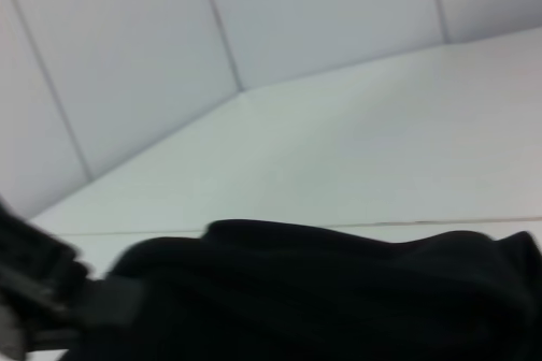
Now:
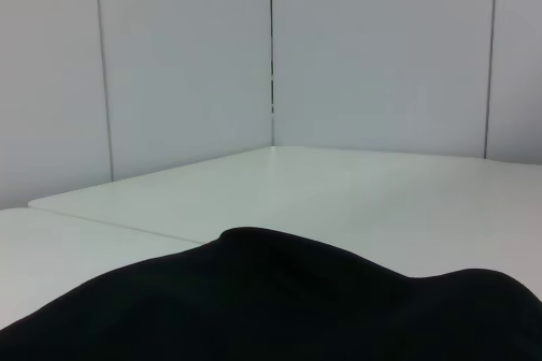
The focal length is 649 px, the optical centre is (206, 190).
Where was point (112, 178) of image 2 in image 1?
[90, 177]
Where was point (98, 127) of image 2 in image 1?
[60, 133]
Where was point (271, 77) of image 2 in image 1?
[218, 24]
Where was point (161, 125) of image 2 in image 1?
[122, 109]
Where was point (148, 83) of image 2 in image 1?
[96, 73]
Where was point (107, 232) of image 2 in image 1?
[89, 244]
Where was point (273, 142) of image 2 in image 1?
[240, 87]
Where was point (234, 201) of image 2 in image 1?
[207, 170]
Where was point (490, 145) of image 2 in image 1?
[449, 27]
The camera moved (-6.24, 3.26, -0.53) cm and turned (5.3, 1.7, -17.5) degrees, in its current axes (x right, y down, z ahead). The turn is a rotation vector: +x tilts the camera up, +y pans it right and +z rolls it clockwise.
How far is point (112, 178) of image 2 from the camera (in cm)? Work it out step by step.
Same point in image 1: (90, 177)
Lens distortion: small
Without the rotation = (90, 177) rotated by (-5.3, -1.7, 17.5) degrees = (71, 199)
Parallax in x = 71 − 112 = -41 px
Pixels from centre = 71 − 206 = -135 px
Depth = (focal length × move right − pixels from centre × move ahead) ÷ parallax = (649 × (-6.24) − (-135) × (-0.53)) ÷ (-41) = (-4049.76 − 71.55) ÷ (-41) = -4121.31 ÷ (-41) = 100.5 cm
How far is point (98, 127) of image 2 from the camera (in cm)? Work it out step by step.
Same point in image 1: (60, 133)
Lens distortion: small
Without the rotation = (60, 133) rotated by (-5.3, -1.7, 17.5) degrees = (56, 148)
Parallax in x = 56 − 98 = -42 px
Pixels from centre = 56 − 206 = -150 px
Depth = (focal length × move right − pixels from centre × move ahead) ÷ parallax = (649 × (-6.24) − (-150) × (-0.53)) ÷ (-42) = (-4049.76 − 79.5) ÷ (-42) = -4129.26 ÷ (-42) = 98.3 cm
